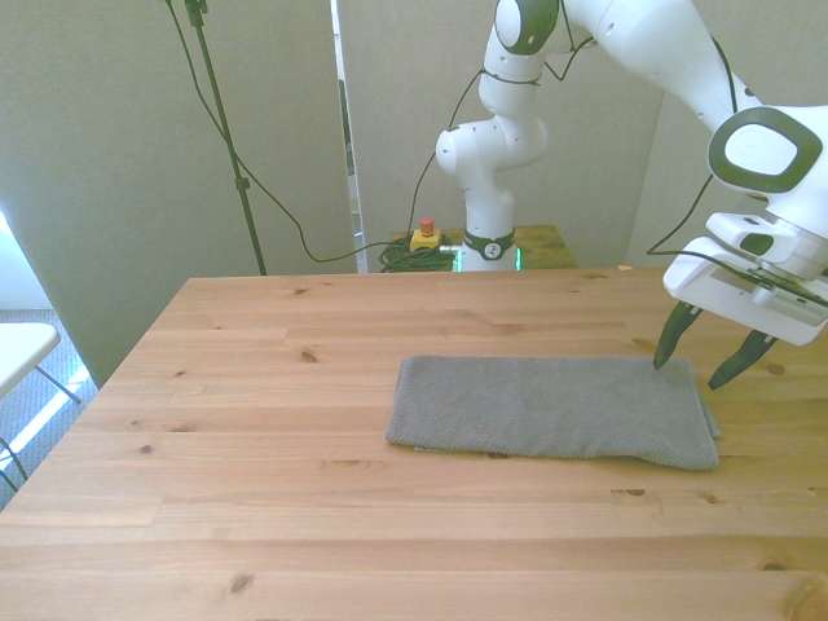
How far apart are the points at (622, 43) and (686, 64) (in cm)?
9.0
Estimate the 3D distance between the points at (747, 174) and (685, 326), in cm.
18.6
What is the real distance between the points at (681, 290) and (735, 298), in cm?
6.5
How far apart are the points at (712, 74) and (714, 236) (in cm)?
25.1
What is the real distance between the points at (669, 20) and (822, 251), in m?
0.33
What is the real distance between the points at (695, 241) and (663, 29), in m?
0.27
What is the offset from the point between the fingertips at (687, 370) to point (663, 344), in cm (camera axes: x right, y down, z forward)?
-3.9, -3.5, -1.4
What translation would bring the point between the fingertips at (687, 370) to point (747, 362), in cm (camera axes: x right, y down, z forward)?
6.3, -1.3, -2.4
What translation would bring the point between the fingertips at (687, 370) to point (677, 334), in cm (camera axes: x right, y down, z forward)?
-3.3, -4.9, -3.7
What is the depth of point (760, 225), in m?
0.56
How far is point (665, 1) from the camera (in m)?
0.62
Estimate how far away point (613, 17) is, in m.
0.65
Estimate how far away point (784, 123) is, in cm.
53.2
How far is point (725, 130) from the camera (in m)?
0.58
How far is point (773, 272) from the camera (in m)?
0.57
